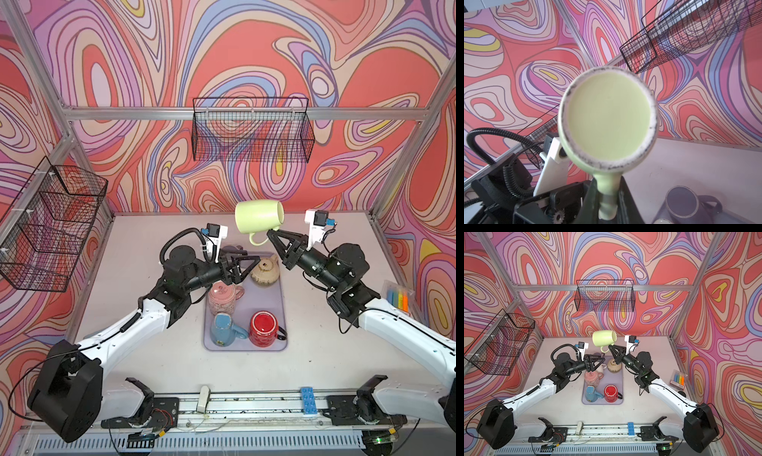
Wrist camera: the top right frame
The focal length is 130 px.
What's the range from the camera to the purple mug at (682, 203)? roughly 30.6 centimeters
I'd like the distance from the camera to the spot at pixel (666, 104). roughly 60.4 centimeters
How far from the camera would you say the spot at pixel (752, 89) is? roughly 37.7 centimeters
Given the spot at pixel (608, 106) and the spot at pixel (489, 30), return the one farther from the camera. the spot at pixel (489, 30)
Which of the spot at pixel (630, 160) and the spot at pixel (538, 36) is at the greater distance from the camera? the spot at pixel (538, 36)
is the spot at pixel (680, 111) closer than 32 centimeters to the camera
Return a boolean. false
